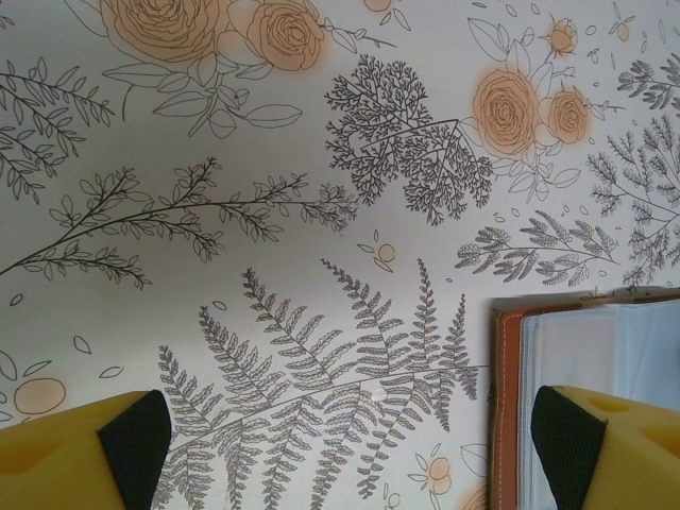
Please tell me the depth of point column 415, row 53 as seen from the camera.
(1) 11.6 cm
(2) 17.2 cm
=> 2
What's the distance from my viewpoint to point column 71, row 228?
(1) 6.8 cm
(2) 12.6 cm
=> 2
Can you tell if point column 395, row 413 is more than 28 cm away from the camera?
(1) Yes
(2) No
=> 2
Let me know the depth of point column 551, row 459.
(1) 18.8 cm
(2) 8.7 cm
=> 2
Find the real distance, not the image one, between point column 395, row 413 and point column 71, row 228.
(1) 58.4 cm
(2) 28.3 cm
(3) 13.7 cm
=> 3
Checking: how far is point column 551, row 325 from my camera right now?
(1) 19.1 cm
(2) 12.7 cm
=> 1
